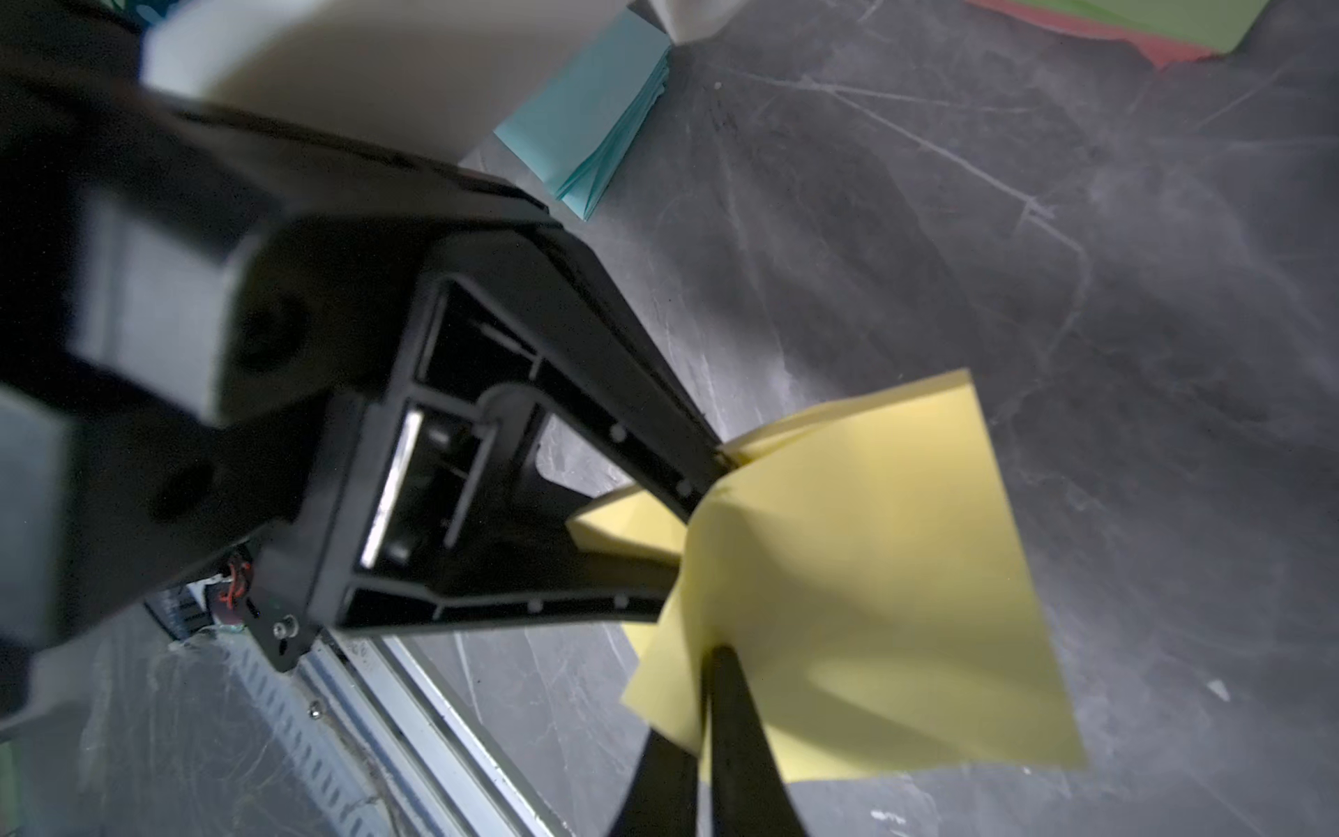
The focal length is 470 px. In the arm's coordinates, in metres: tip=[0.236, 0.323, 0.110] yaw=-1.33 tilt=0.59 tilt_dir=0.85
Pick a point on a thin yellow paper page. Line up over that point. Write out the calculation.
Thin yellow paper page: at (858, 568)
Going straight down, the gripper lands at: (783, 548)
Offset right in the picture ≈ 0.032 m
Offset up in the picture ≈ 0.024 m (measured parallel to the ground, though from here the point appears below the landing spot)
Picture right, in the arm's axes = (cos(yaw), sin(yaw)) = (cos(-1.33), sin(-1.33)) = (0.238, -0.971)
Picture up, in the arm's axes = (-sin(yaw), cos(yaw)) = (0.971, 0.238)
Move = offset right × picture right + offset up × picture up = 0.032 × (0.238, -0.971) + 0.024 × (0.971, 0.238) = (0.031, -0.025) m
Target = tip + move = (0.236, 0.323) + (0.031, -0.025) = (0.267, 0.298) m
Length of the move = √(0.031² + (-0.025)²) = 0.040 m
Lined up before moving (within 0.02 m)? 0.040 ≥ 0.02, so no
